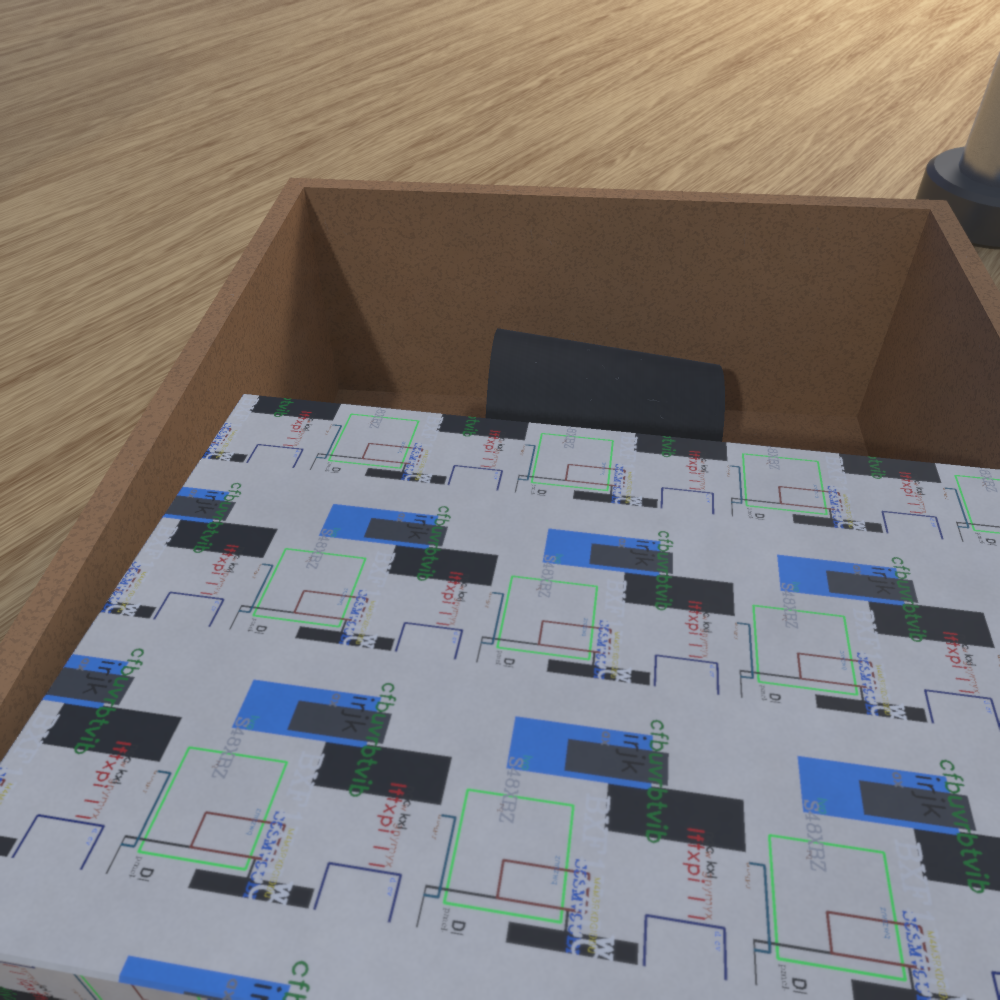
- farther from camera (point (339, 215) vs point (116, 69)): point (116, 69)
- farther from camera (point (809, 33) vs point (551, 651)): point (809, 33)
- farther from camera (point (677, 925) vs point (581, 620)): point (581, 620)
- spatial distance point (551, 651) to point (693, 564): 4 centimetres
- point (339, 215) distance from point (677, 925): 35 centimetres
